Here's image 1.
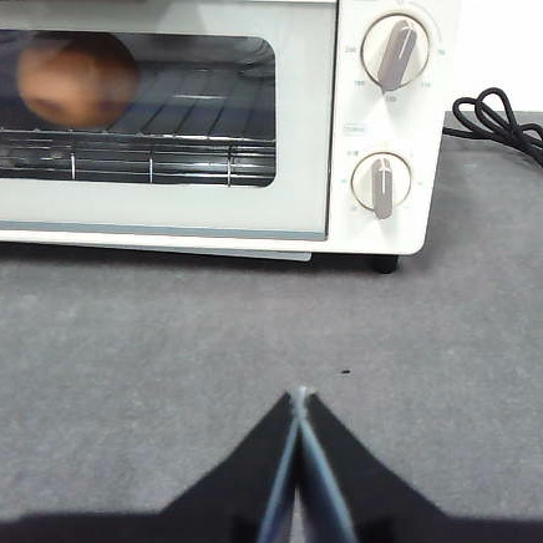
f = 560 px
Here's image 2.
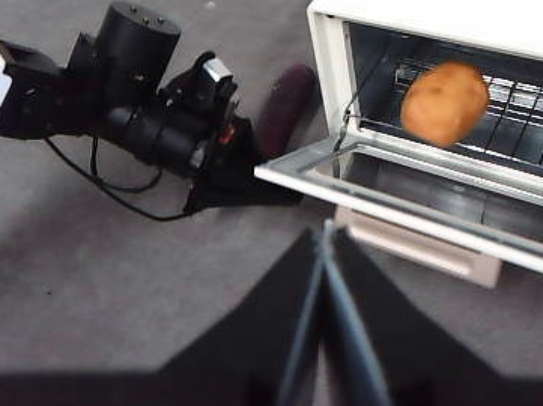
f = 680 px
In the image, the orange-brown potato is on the right.
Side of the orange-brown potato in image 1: left.
